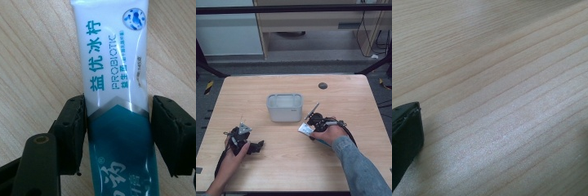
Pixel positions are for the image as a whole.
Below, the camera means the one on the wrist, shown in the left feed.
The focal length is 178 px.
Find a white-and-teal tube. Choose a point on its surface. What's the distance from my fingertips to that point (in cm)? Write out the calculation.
Where the fingertips would meet: at (118, 108), depth ~ 11.2 cm
White-and-teal tube: at (117, 101), depth ~ 7.7 cm
Ahead = object depth - fingertip depth = 7.7 - 11.2 = -3.5 cm
Right of the fingertips ~ -0.3 cm
Down from the fingertips ~ -0.5 cm
Straight-line distance = sqrt(ahead**2 + right**2 + down**2) = sqrt((-3.5)**2 + (-0.3)**2 + (-0.5)**2) = 3.5 cm
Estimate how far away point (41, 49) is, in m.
0.11
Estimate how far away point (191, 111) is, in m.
0.11
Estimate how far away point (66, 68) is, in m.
0.11
